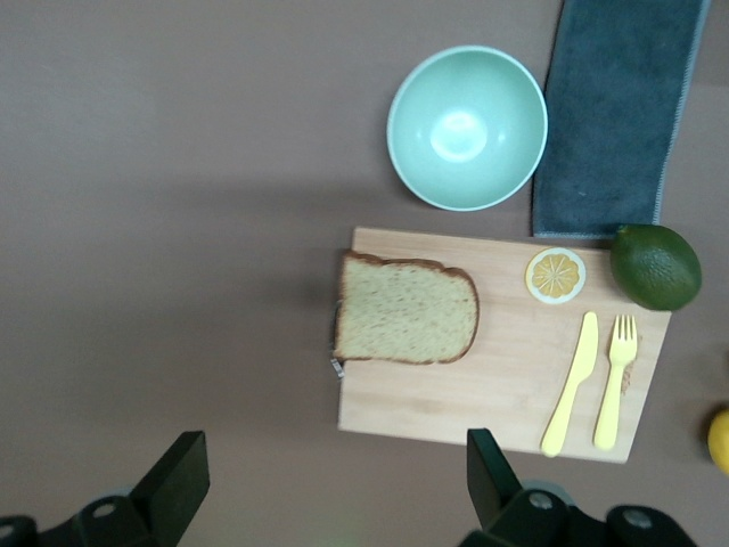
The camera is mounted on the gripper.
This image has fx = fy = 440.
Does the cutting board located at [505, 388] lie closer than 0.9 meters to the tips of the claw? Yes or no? Yes.
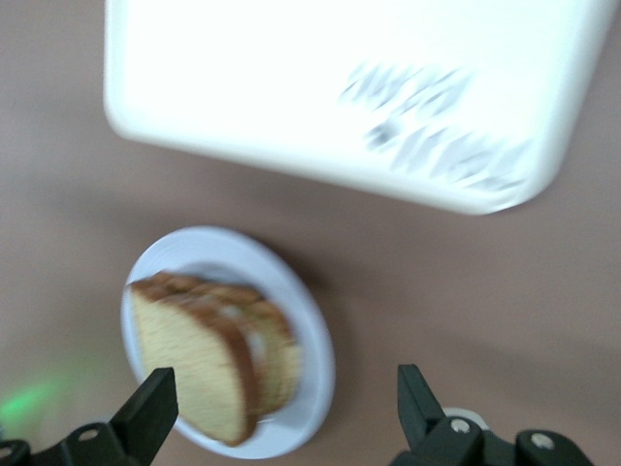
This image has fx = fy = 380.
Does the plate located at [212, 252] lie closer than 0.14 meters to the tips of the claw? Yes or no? No.
